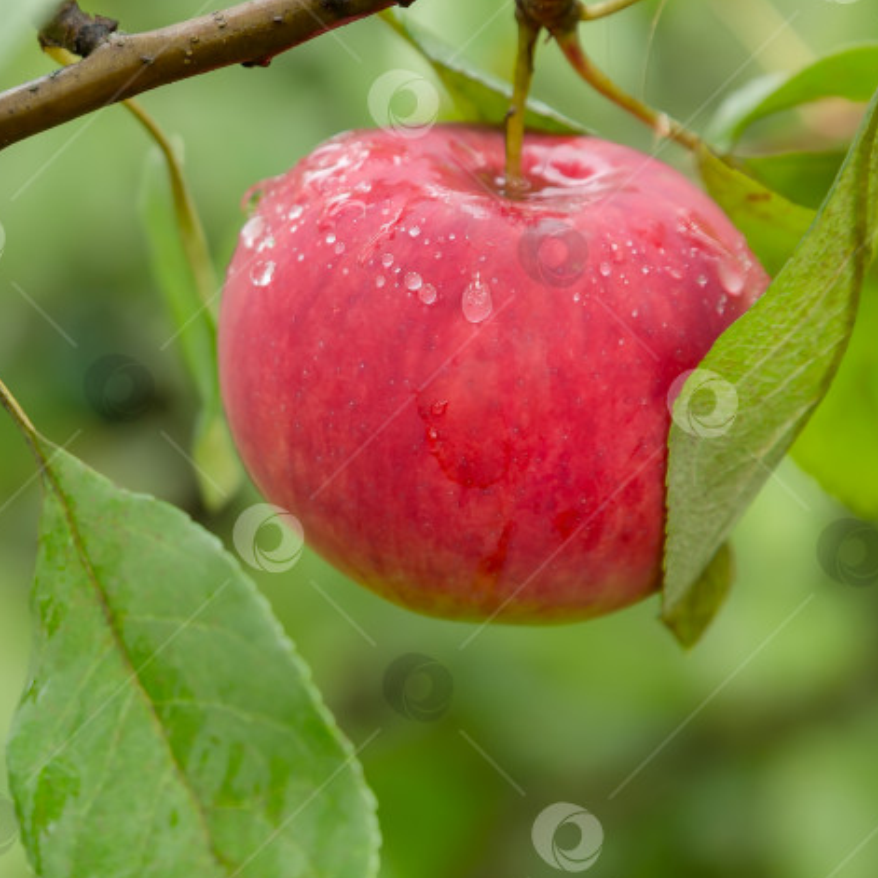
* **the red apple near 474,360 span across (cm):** 6.9
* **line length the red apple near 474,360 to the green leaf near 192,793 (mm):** 62
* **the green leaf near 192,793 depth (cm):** 26.8
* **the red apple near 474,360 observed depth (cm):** 27.3
